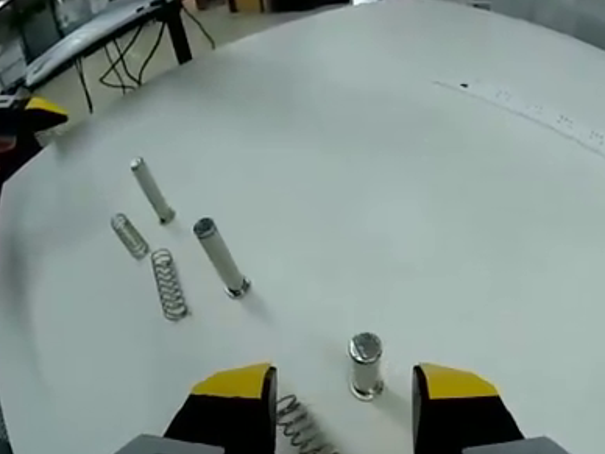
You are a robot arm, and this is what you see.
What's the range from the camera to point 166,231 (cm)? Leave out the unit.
24.9

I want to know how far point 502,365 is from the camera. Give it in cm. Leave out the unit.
13.9

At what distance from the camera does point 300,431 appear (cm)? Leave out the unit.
13.9

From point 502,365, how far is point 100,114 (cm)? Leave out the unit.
64.7

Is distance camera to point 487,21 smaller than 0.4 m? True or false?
False

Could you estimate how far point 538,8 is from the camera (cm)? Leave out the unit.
63.1

